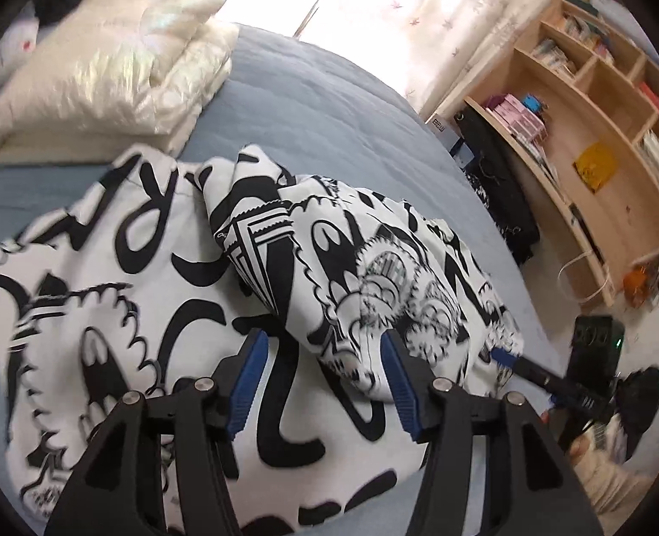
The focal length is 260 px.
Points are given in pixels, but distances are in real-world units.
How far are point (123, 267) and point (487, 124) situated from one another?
1.66 m

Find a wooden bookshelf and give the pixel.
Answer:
(588,121)

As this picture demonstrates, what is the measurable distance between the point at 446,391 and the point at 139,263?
7.24 inches

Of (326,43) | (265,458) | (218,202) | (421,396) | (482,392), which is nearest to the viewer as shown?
(421,396)

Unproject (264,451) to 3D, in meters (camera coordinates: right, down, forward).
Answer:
(-0.040, 0.113, 0.130)

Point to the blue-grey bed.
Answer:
[315,100]

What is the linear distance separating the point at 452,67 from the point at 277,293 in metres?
1.68

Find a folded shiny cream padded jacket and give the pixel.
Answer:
(106, 74)

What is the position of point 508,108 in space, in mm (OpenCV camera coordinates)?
(1046, -927, 1046)

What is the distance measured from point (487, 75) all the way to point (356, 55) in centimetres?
82.8

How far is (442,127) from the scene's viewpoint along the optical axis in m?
1.34

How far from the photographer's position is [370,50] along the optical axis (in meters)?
1.04

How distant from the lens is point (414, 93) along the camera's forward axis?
48.39 inches

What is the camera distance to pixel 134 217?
0.487 ft

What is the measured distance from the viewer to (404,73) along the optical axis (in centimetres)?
114.5

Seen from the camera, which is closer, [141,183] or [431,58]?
[141,183]

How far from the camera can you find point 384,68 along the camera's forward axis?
3.713ft

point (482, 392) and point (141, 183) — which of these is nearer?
point (141, 183)

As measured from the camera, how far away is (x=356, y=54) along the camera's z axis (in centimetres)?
106.4

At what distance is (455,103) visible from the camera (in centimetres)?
122.4
